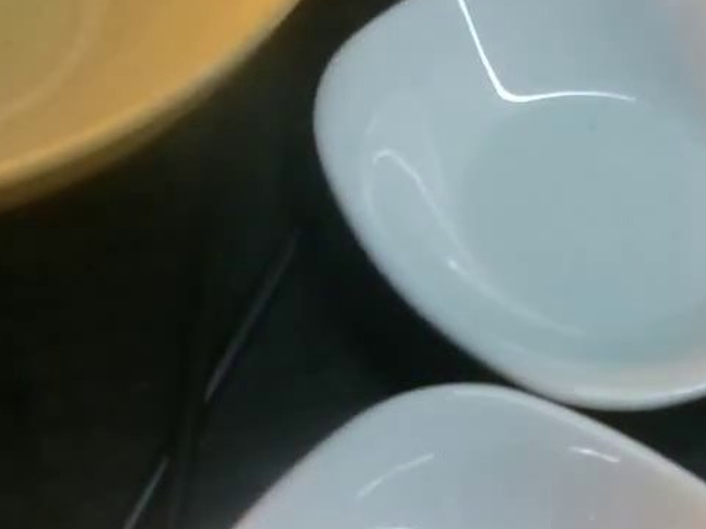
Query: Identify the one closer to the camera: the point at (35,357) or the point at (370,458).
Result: the point at (370,458)
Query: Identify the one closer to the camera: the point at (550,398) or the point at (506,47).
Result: the point at (550,398)
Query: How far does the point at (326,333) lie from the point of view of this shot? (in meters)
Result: 0.324 meters
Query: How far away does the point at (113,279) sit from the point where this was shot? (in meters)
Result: 0.336 meters
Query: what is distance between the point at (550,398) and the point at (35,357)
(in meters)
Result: 0.122 meters
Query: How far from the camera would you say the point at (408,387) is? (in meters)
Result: 0.315 meters
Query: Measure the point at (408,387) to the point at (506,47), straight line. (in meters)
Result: 0.095 meters
